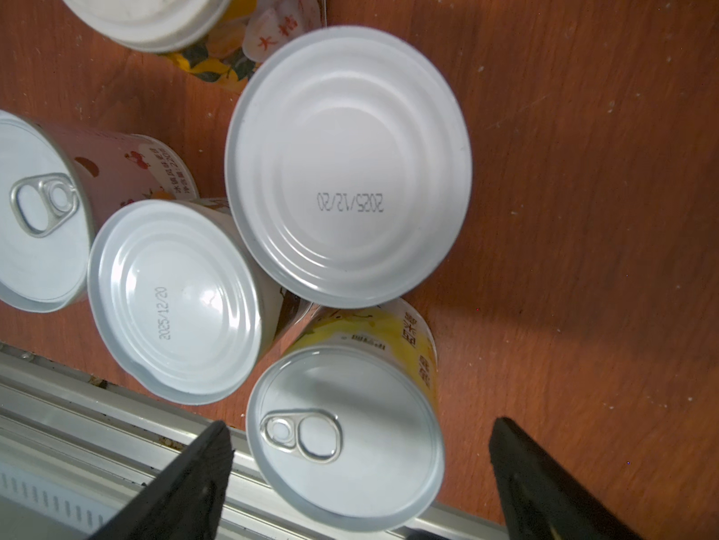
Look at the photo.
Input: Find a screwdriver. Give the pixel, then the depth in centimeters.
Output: not visible
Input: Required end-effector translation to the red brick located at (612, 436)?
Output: can't see any red brick
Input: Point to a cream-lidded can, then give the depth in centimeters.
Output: (147, 23), 8.0 centimeters
